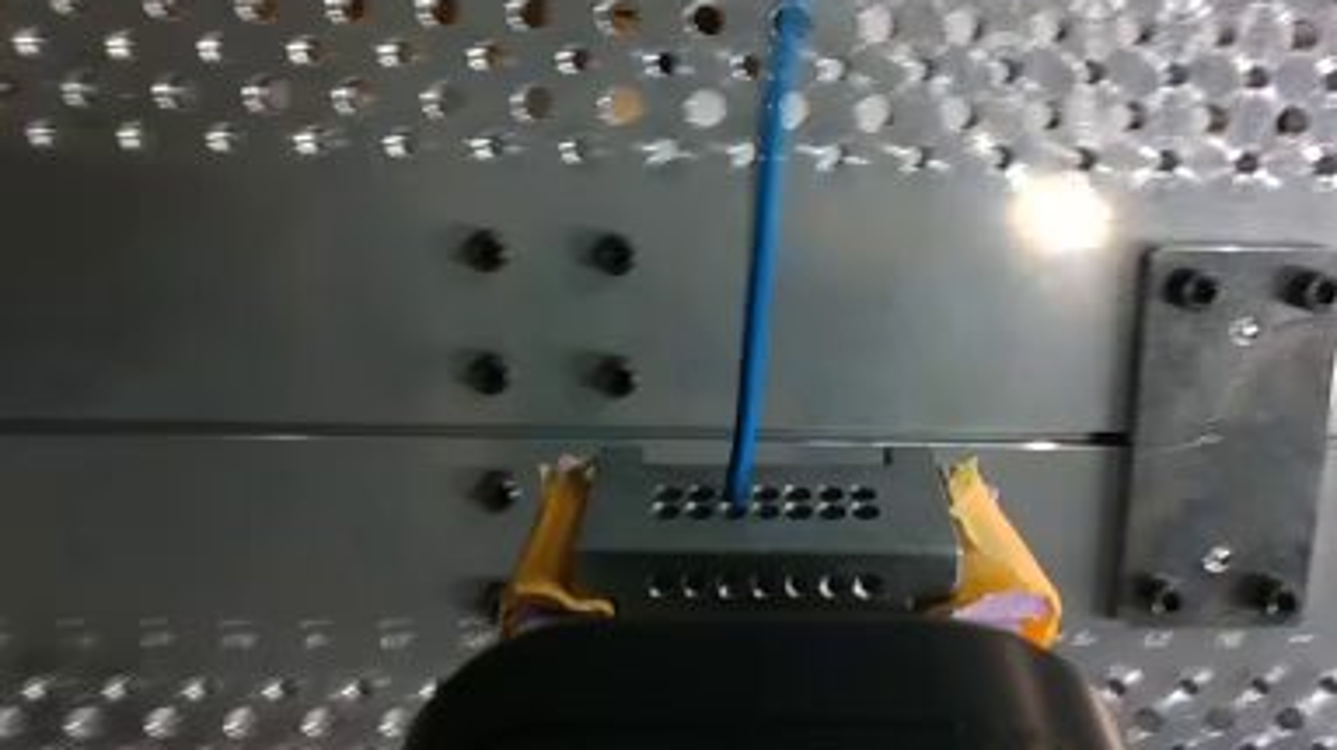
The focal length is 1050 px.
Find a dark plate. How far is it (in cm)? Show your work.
Position in the image: (1234, 427)
Edge pixels: (1212, 623), (1246, 244)
Size in the image = sqrt((1246 - 1212)**2 + (623 - 244)**2) = 381 px
Real size ~ 9.8 cm
Depth = focal length * real size / size in the image = 1050 * 9.8 / 381 = 27.0 cm
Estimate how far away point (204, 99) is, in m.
0.240
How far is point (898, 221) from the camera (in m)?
0.254
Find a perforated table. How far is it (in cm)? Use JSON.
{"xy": [263, 312], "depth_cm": 25.1}
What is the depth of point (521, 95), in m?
0.243
